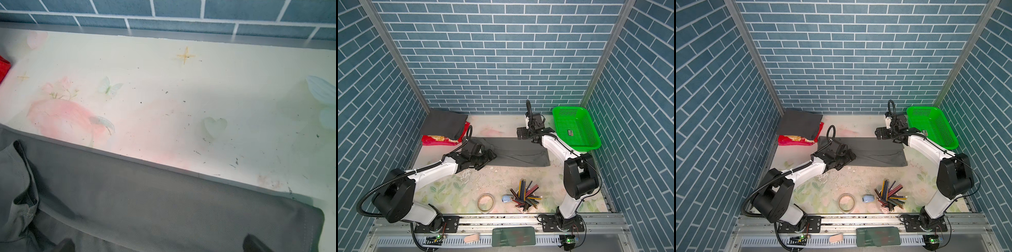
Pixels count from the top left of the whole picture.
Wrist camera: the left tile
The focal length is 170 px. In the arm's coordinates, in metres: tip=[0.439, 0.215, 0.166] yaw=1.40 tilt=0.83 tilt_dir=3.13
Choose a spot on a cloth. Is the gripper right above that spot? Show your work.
Cloth: pixel (146, 212)
Where the gripper would land: (174, 226)
Offset right in the image ≈ -0.039 m
Offset up in the image ≈ 0.018 m
Image right, in the arm's axes = (cos(yaw), sin(yaw)) = (cos(1.40), sin(1.40)) = (0.170, 0.985)
Image up, in the arm's axes = (-sin(yaw), cos(yaw)) = (-0.985, 0.170)
Move = offset right · image right + offset up · image up = -0.039 · (0.170, 0.985) + 0.018 · (-0.985, 0.170) = (-0.024, -0.035) m
Goal = tip + move = (0.439, 0.215) + (-0.024, -0.035) = (0.415, 0.180) m
Length of the move = √((-0.024)² + (-0.035)²) = 0.042 m
Lined up (within 0.02 m)? 0.042 ≥ 0.02, so no
